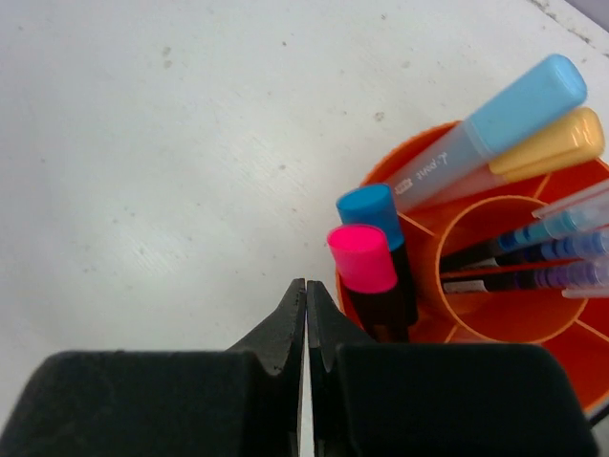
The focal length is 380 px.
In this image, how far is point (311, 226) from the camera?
283mm

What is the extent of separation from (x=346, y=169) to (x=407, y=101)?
0.070m

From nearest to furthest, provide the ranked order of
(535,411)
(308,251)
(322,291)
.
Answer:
(535,411) → (322,291) → (308,251)

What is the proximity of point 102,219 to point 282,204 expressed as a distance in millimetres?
147

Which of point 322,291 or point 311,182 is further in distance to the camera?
point 311,182

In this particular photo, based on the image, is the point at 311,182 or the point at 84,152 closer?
the point at 311,182

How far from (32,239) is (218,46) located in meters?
0.219

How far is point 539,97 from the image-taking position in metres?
0.129

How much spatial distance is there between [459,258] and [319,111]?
15.9cm

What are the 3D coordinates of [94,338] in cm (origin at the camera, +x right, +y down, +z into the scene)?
(-16.4, 8.6, 29.3)

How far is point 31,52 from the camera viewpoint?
0.327 meters

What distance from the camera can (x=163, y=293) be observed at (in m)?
0.290

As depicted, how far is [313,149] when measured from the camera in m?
0.289

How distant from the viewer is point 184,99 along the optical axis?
30.6 centimetres

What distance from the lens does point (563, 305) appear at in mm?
165

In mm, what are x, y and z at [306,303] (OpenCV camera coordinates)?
(1, 23, 116)

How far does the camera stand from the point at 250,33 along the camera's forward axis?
0.306 metres

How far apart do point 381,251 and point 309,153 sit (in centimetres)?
15.0

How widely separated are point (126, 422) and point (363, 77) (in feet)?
0.978

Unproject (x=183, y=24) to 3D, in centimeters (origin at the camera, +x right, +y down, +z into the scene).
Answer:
(-10.1, -17.0, 31.4)

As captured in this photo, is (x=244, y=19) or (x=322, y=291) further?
(x=244, y=19)

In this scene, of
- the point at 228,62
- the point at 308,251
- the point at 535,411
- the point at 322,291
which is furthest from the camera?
the point at 228,62

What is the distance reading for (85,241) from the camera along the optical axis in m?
0.302
